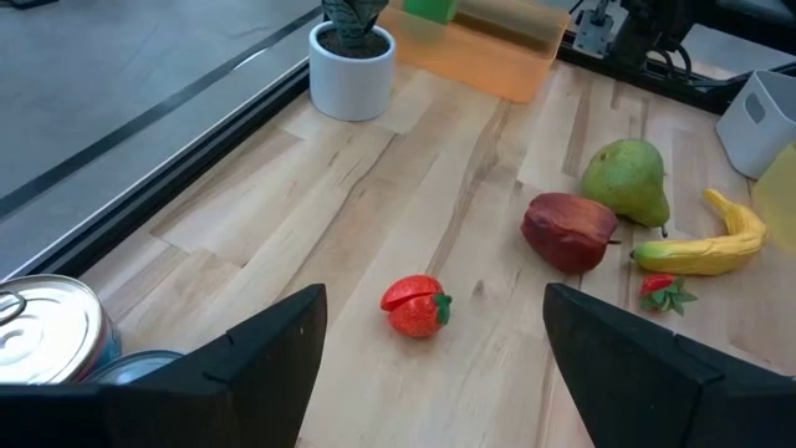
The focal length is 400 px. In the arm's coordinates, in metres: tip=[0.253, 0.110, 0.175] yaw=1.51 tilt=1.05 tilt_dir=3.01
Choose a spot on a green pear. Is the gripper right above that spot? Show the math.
Green pear: at (623, 176)
Going straight down, the gripper lands: below the picture
Error right in the picture ~ 0.223 m
Error up in the picture ~ 0.232 m
Picture right, in the arm's axes = (cos(yaw), sin(yaw)) = (cos(1.51), sin(1.51)) = (0.061, 0.998)
Picture up, in the arm's axes = (-sin(yaw), cos(yaw)) = (-0.998, 0.061)
Move = error right * picture right + error up * picture up = 0.223 * (0.061, 0.998) + 0.232 * (-0.998, 0.061) = (-0.218, 0.237) m
New position = tip + move = (0.253, 0.110) + (-0.218, 0.237) = (0.035, 0.347) m
Distance to move = sqrt((-0.218)**2 + 0.237**2) = 0.322 m
Lined up (within 0.02 m)? 0.322 >= 0.02, so no
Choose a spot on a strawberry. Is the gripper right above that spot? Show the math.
Strawberry: at (662, 293)
Going straight down, the gripper lands: below the picture
Error right in the picture ~ 0.233 m
Error up in the picture ~ 0.120 m
Picture right, in the arm's axes = (cos(yaw), sin(yaw)) = (cos(1.51), sin(1.51)) = (0.061, 0.998)
Picture up, in the arm's axes = (-sin(yaw), cos(yaw)) = (-0.998, 0.061)
Move = error right * picture right + error up * picture up = 0.233 * (0.061, 0.998) + 0.120 * (-0.998, 0.061) = (-0.106, 0.240) m
New position = tip + move = (0.253, 0.110) + (-0.106, 0.240) = (0.147, 0.350) m
Distance to move = sqrt((-0.106)**2 + 0.240**2) = 0.262 m
Lined up (within 0.02 m)? 0.262 >= 0.02, so no
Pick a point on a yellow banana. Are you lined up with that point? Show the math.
Yellow banana: at (714, 255)
Going straight down, the gripper lands: below the picture
Error right in the picture ~ 0.303 m
Error up in the picture ~ 0.164 m
Picture right, in the arm's axes = (cos(yaw), sin(yaw)) = (cos(1.51), sin(1.51)) = (0.061, 0.998)
Picture up, in the arm's axes = (-sin(yaw), cos(yaw)) = (-0.998, 0.061)
Move = error right * picture right + error up * picture up = 0.303 * (0.061, 0.998) + 0.164 * (-0.998, 0.061) = (-0.145, 0.312) m
New position = tip + move = (0.253, 0.110) + (-0.145, 0.312) = (0.108, 0.422) m
Distance to move = sqrt((-0.145)**2 + 0.312**2) = 0.344 m
Lined up (within 0.02 m)? 0.344 >= 0.02, so no
